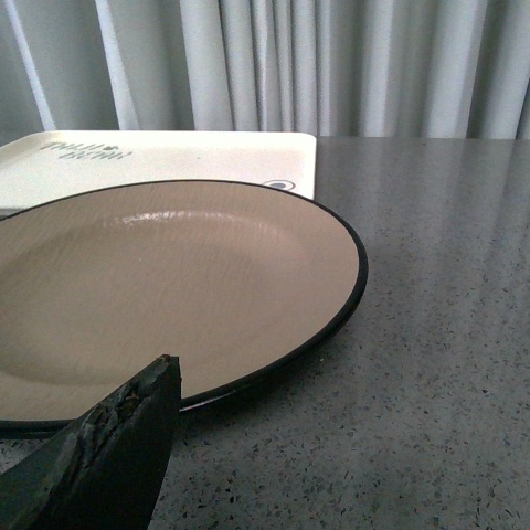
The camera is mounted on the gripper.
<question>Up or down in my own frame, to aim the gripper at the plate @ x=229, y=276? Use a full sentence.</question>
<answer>For pointing at the plate @ x=229, y=276, the required vertical shift in the gripper frame is down.</answer>
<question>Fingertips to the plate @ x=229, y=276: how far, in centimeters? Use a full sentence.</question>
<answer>The straight-line distance between the gripper tips and the plate @ x=229, y=276 is 16.8 centimetres.</answer>
